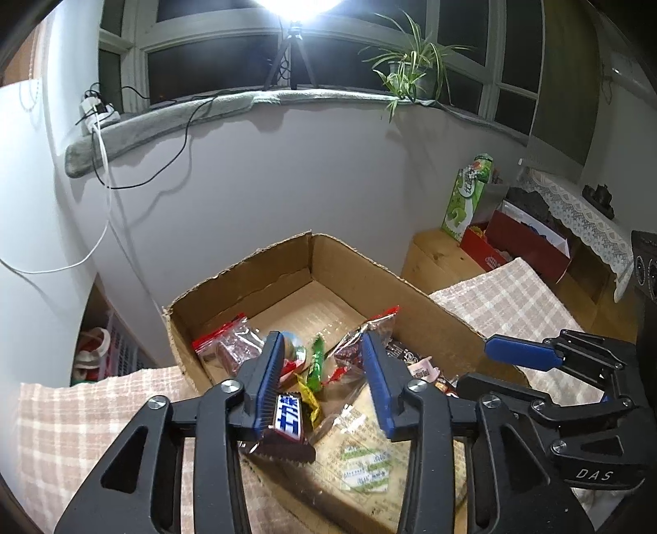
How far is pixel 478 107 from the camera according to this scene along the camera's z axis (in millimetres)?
1411

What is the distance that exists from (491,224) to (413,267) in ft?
1.07

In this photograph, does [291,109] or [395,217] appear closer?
[291,109]

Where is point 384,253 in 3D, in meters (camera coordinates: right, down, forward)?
(0.206, -0.066, 0.837)

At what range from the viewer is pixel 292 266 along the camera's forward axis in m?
0.26

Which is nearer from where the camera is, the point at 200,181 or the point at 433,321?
the point at 433,321

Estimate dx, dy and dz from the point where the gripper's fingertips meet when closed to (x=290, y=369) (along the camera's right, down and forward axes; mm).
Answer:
(-25, 39, 53)

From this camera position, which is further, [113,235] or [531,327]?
[113,235]

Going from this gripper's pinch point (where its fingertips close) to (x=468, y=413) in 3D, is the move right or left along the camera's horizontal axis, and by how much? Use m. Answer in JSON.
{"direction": "right", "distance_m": 0.047}

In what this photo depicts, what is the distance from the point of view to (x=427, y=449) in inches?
1.94

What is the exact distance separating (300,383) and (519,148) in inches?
48.45

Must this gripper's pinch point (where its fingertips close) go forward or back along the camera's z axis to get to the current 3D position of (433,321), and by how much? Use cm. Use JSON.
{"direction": "forward", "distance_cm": 6.2}

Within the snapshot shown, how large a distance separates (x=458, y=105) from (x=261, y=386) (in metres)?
2.06

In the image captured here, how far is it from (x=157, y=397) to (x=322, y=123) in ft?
1.84

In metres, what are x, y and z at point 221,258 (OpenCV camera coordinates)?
(-0.255, -0.037, 0.599)

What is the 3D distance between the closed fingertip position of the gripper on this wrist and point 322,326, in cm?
11.0

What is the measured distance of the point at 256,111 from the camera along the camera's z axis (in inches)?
16.34

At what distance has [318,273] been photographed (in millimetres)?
278

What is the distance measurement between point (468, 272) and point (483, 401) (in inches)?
29.91

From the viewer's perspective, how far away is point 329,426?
5.29 inches

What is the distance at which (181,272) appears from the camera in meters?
0.57

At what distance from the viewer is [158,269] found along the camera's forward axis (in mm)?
538

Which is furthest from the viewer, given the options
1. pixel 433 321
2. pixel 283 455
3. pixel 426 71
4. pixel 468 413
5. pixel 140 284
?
pixel 140 284

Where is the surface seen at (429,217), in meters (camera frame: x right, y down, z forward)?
(0.371, -0.194, 0.818)

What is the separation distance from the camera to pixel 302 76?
438 millimetres

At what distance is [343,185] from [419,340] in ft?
1.59

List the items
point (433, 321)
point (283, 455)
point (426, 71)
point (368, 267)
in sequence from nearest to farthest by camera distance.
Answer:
point (283, 455) < point (433, 321) < point (368, 267) < point (426, 71)
